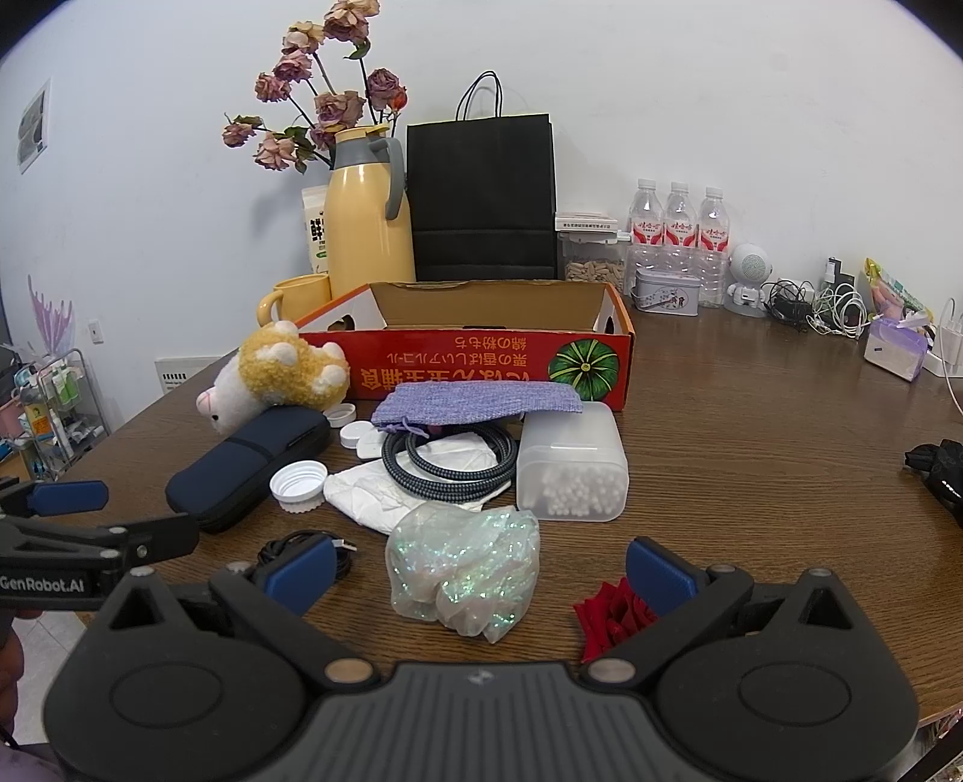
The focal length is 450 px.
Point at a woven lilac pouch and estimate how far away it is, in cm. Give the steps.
Pixel: (459, 400)
Edge pixels: (378, 405), (579, 397)
Apparent size = sqrt((579 - 378)^2 + (405 - 397)^2) = 201 px
True size: about 14.1 cm
Depth = focal length * true size / apparent size = 450 * 14.1 / 201 = 31.6 cm
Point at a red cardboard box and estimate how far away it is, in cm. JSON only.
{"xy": [560, 346], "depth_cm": 35.3}
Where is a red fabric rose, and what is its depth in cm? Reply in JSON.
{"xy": [617, 612], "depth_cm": 17.2}
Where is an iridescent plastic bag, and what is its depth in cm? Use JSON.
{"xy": [459, 568], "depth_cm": 17.4}
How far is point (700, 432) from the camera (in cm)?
34.5
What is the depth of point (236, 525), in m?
0.265
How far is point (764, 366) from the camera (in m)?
0.473
